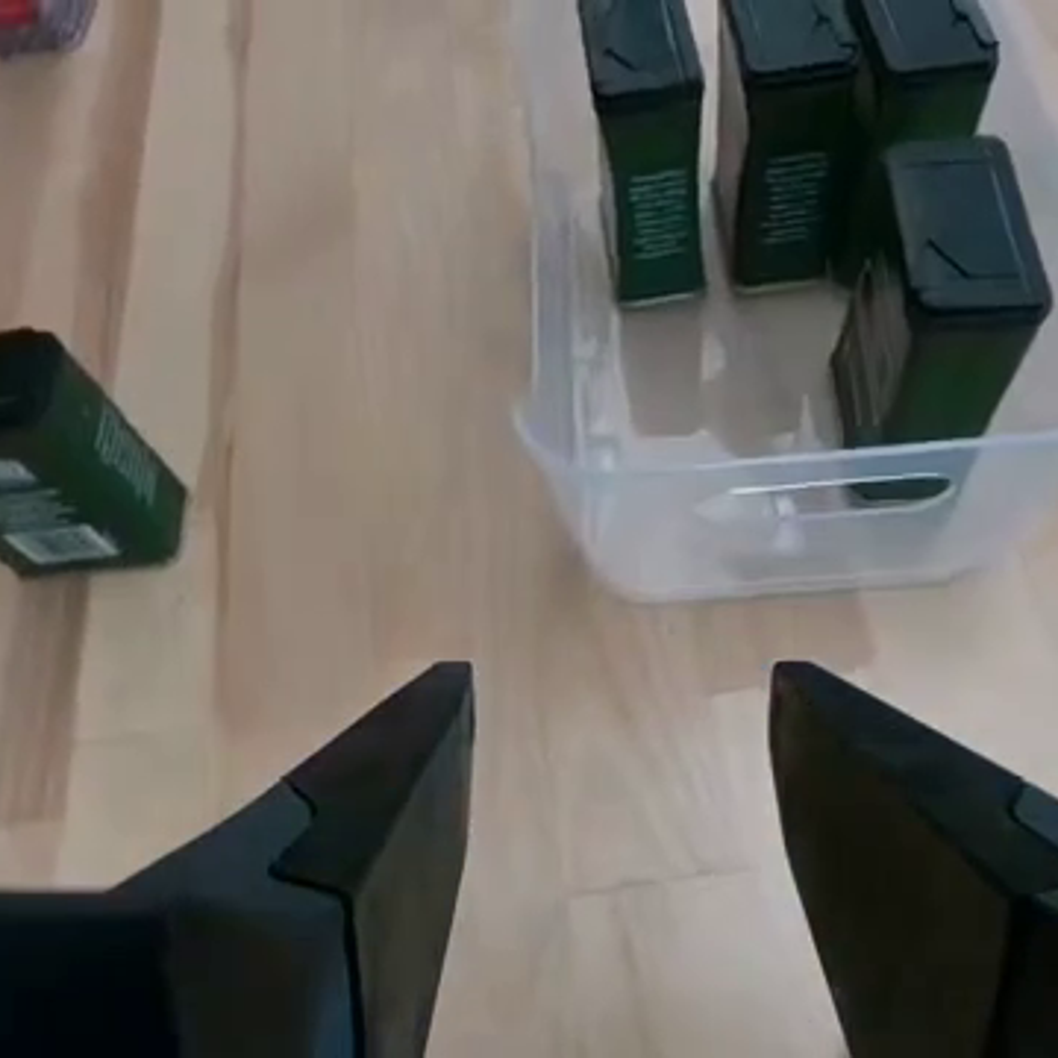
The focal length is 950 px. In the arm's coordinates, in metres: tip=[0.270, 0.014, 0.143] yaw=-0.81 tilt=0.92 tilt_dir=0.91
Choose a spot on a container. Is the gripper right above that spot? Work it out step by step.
Container: pixel (674, 415)
Where the gripper would land: (690, 916)
Error right in the image ≈ 0.008 m
Error up in the image ≈ 0.152 m
Image right, in the arm's axes = (cos(yaw), sin(yaw)) = (cos(-0.81), sin(-0.81)) = (0.689, -0.724)
Image up, in the arm's axes = (-sin(yaw), cos(yaw)) = (0.724, 0.689)
Move = error right × image right + error up × image up = 0.008 × (0.689, -0.724) + 0.152 × (0.724, 0.689) = (0.116, 0.099) m
Target = tip + move = (0.270, 0.014) + (0.116, 0.099) = (0.386, 0.113) m
Distance to move = √(0.116² + 0.099²) = 0.153 m
Lined up (within 0.02 m)? 0.153 ≥ 0.02, so no
